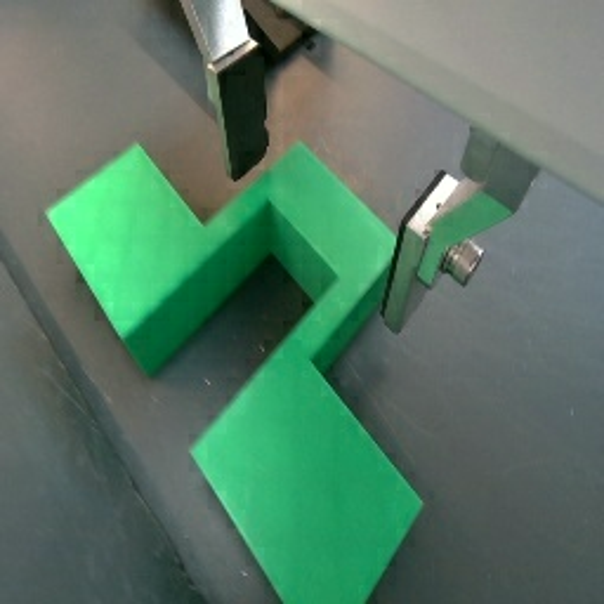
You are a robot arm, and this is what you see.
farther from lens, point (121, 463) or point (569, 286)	point (569, 286)
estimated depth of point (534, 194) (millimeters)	202
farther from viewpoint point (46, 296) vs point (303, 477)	point (46, 296)
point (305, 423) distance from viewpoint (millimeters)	122
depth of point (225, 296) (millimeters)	171
